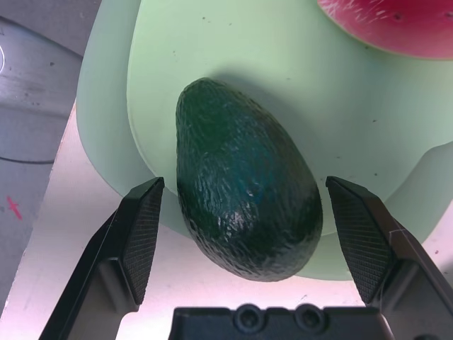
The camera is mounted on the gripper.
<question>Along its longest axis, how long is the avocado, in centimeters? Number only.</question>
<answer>8.7</answer>
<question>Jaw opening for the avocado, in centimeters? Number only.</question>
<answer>4.9</answer>
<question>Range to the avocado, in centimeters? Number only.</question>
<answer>9.0</answer>
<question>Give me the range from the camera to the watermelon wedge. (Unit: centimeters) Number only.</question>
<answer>11.6</answer>
